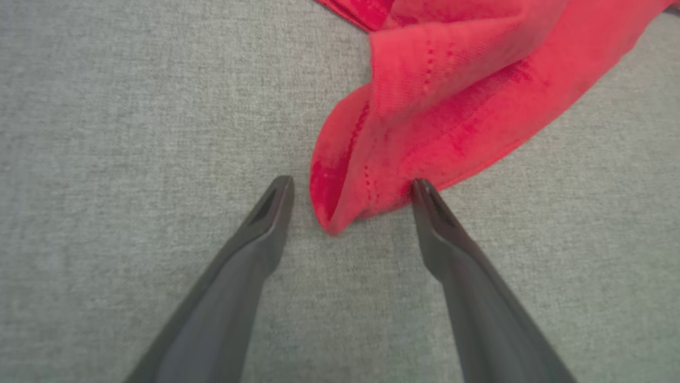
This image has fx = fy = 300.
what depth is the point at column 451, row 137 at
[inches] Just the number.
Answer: 4
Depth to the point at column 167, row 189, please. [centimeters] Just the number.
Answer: 10
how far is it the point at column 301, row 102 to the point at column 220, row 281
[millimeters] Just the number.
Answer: 70
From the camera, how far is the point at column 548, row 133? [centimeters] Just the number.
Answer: 13
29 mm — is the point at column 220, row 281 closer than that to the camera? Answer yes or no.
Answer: No
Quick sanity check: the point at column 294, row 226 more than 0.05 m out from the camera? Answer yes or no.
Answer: Yes
